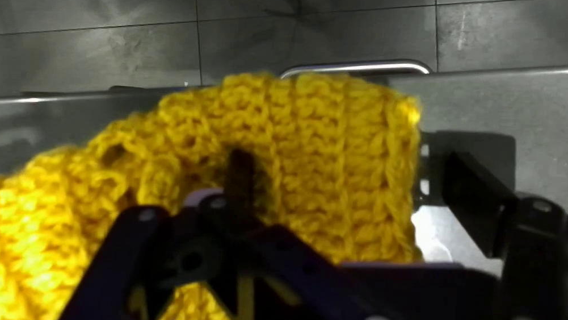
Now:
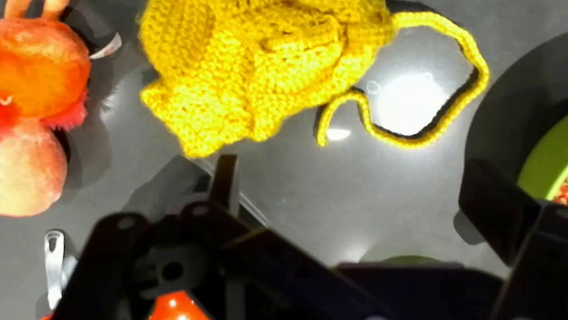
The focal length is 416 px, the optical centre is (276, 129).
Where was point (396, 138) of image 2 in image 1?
out of view
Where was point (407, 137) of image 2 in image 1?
out of view
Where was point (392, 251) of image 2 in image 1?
out of view
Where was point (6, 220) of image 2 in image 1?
out of view
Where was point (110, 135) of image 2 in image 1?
out of view
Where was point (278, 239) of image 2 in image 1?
on the gripper
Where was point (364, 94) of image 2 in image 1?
out of view
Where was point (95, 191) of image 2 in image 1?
out of view
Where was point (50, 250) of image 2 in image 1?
out of view
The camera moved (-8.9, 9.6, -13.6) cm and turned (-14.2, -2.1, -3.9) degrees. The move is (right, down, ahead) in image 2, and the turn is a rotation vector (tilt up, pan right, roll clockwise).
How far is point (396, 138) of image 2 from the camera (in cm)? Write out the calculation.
Match in image 1: out of view, so can't triangulate
Depth by eye ≈ 33.9 cm
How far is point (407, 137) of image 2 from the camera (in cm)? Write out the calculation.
Match in image 1: out of view, so can't triangulate
Depth by eye ≈ 34.2 cm
